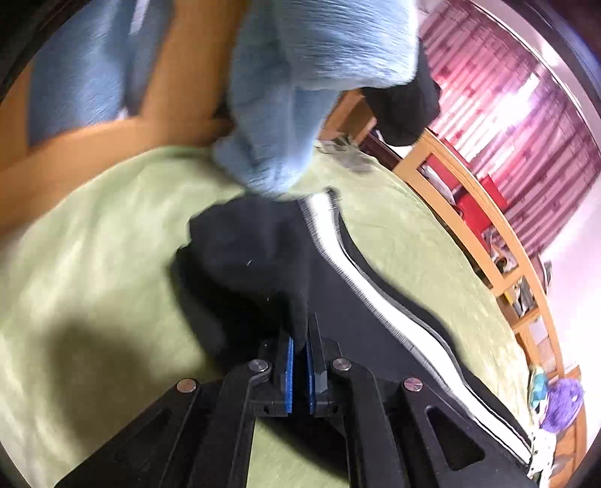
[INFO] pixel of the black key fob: Not in view
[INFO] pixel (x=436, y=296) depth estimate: 45.0 centimeters
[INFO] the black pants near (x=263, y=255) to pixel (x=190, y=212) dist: 12.3 centimeters
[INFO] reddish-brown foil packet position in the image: Not visible
